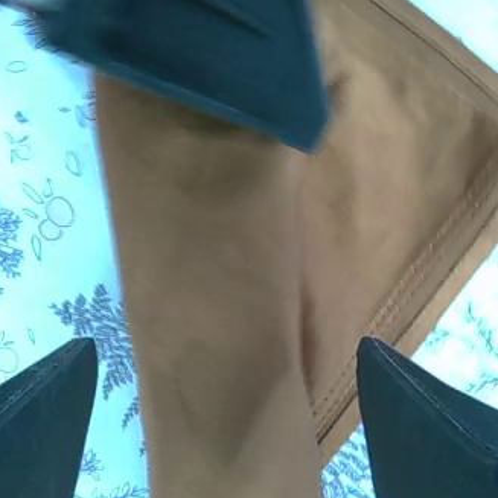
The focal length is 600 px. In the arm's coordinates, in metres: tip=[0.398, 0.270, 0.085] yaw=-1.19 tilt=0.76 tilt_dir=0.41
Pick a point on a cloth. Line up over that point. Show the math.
Cloth: at (265, 253)
Where the gripper would land: (229, 324)
Gap right in the picture ≈ 0.012 m
Gap up in the picture ≈ 0.021 m
Picture right, in the arm's axes = (cos(yaw), sin(yaw)) = (cos(-1.19), sin(-1.19)) = (0.372, -0.928)
Picture up, in the arm's axes = (-sin(yaw), cos(yaw)) = (0.928, 0.372)
Move = gap right · picture right + gap up · picture up = 0.012 · (0.372, -0.928) + 0.021 · (0.928, 0.372) = (0.024, -0.003) m
Goal = tip + move = (0.398, 0.270) + (0.024, -0.003) = (0.422, 0.267) m
Length of the move = √(0.024² + (-0.003)²) = 0.024 m
Lined up before moving (within 0.02 m)? 0.024 ≥ 0.02, so no
